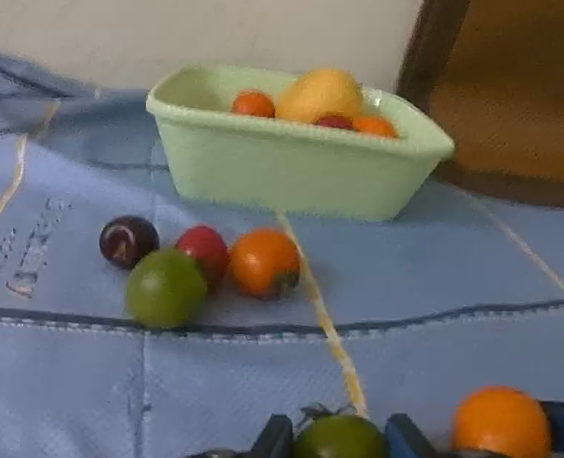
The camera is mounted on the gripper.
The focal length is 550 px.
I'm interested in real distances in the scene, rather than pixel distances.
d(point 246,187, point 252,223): 22 mm.
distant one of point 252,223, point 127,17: Point 127,17.
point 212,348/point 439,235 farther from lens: Point 439,235.
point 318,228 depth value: 296 mm.
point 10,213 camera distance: 260 mm.
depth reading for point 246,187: 297 mm.
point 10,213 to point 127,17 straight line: 215 mm.
